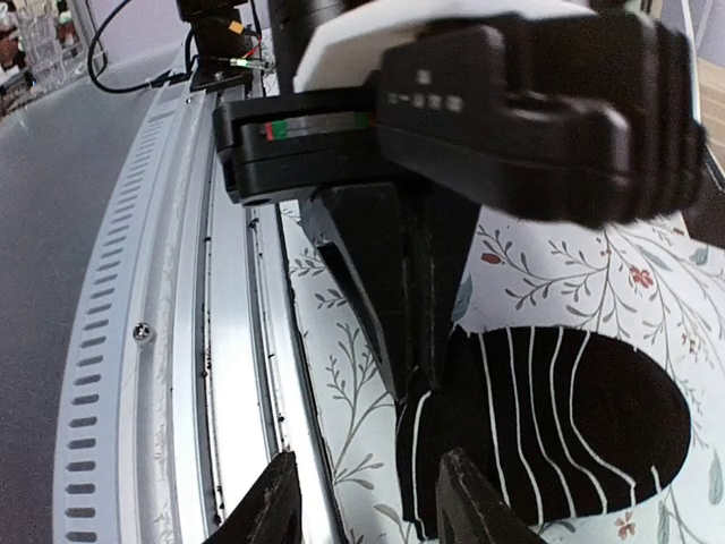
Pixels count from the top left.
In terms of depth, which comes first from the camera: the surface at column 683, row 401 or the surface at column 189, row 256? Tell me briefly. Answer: the surface at column 683, row 401
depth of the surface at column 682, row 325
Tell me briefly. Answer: Around 155mm.
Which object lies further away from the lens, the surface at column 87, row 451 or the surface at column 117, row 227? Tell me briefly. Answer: The surface at column 117, row 227, it's more distant.
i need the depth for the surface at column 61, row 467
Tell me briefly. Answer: 122mm.
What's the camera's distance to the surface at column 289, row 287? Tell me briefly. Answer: Close to 188mm.
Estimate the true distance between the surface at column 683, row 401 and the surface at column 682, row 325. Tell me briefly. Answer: Around 53mm, point to point.
